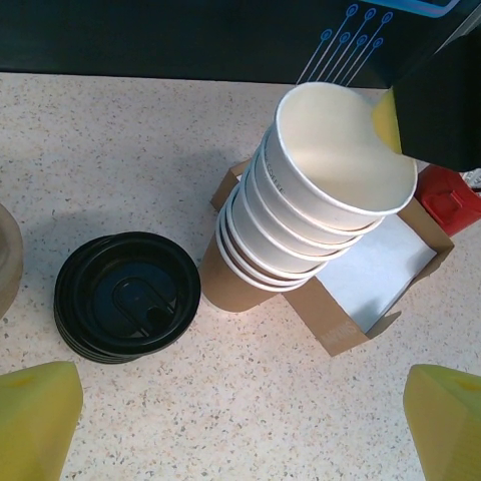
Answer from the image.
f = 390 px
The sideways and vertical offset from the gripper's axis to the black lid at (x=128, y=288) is 8.2 cm left and 8.6 cm down.
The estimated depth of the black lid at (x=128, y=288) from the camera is 28.2 cm.
